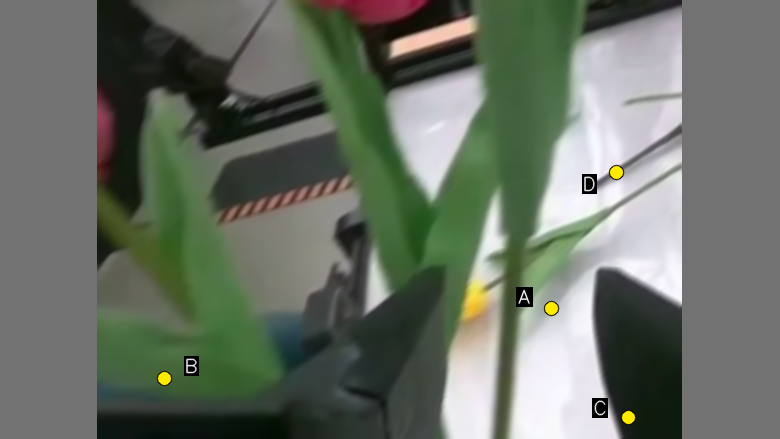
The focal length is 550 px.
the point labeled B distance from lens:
0.116 m
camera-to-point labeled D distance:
0.473 m
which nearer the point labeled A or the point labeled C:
the point labeled C
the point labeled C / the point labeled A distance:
0.326 m
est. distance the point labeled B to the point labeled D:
0.442 m
